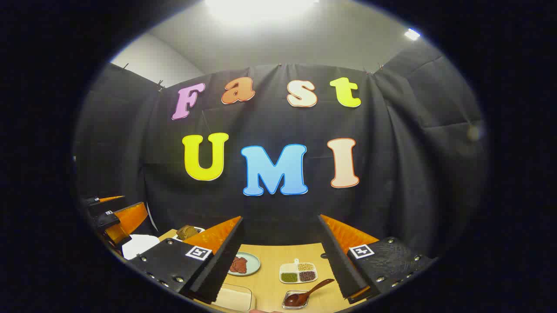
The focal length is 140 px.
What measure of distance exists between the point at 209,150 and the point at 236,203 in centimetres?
37.6

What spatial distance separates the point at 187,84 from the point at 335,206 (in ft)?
4.48

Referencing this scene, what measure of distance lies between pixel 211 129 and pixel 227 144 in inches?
6.43

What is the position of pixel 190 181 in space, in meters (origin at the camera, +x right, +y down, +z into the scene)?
(-0.545, 0.159, 0.721)

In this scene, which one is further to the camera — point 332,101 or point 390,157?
point 332,101

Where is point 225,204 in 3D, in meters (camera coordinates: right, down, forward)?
(-0.309, 0.300, 0.723)

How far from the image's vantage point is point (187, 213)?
0.70m

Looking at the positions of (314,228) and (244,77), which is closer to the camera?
(314,228)

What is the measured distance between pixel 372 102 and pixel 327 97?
0.32m

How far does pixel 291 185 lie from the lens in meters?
0.72

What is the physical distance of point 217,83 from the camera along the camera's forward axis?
0.80 metres

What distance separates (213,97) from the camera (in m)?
0.78

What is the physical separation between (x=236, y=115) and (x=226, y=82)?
34.8 centimetres

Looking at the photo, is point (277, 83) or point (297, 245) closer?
point (297, 245)

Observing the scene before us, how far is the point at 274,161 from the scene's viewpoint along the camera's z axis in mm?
734

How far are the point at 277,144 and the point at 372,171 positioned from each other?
22.49 inches

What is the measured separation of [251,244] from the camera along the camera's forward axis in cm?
69.7

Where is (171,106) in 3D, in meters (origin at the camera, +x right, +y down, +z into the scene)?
(-0.754, -0.413, 0.689)

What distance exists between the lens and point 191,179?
28.49 inches

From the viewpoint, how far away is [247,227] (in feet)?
2.33

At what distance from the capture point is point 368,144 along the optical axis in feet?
2.29
